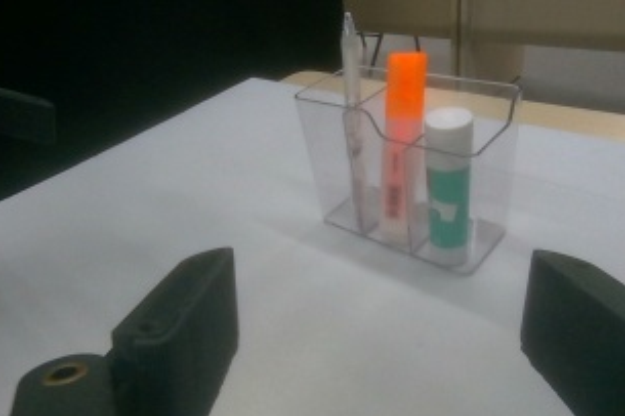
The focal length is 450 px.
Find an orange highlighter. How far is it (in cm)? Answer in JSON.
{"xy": [408, 64], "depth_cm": 27.0}
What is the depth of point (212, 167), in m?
0.450
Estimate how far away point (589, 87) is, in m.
2.001
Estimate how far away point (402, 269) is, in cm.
29.7
